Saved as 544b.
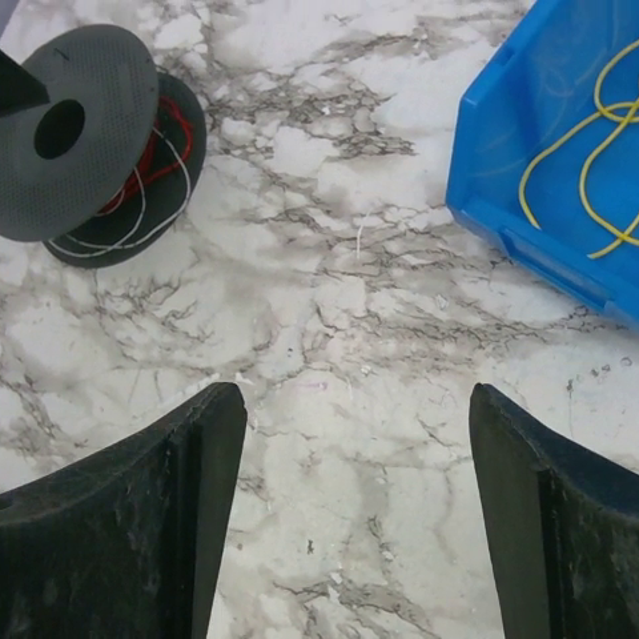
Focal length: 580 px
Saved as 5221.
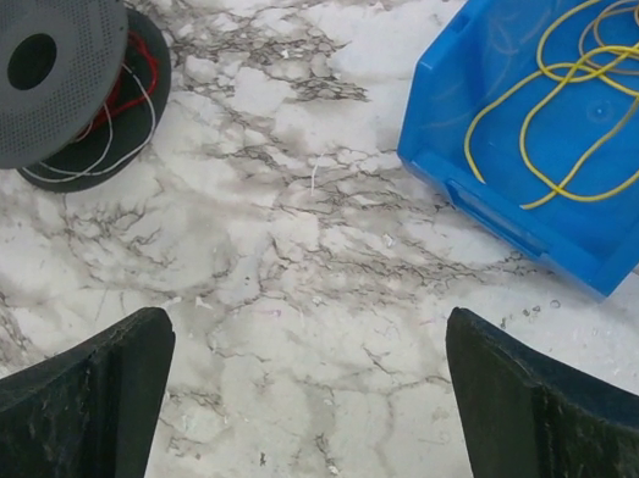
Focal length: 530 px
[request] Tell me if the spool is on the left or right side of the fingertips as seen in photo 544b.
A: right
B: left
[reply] B
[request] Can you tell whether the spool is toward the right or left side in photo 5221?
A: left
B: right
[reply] A
